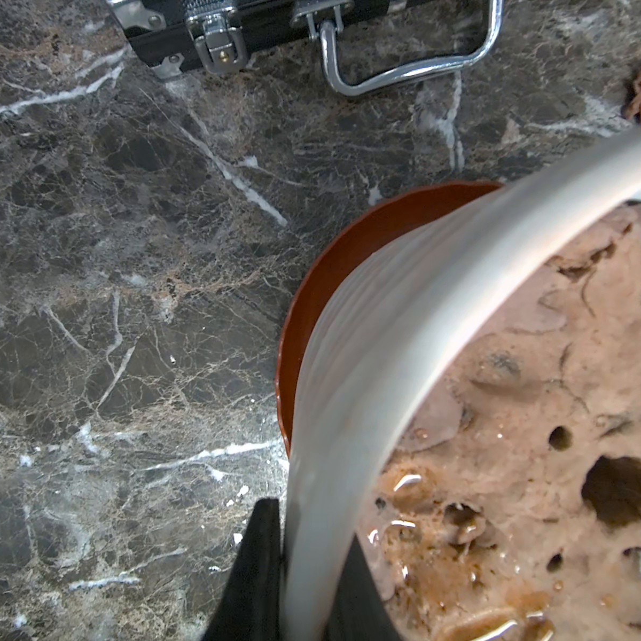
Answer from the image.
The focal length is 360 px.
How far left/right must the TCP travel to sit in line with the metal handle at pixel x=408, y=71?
6.2 cm to the right.
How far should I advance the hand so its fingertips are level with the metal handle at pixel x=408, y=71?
18.2 cm.
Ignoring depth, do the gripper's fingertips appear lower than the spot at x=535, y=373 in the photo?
Yes.
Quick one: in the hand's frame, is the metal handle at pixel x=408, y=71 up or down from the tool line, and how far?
11.0 cm up.
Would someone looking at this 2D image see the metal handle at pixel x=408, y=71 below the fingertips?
No.
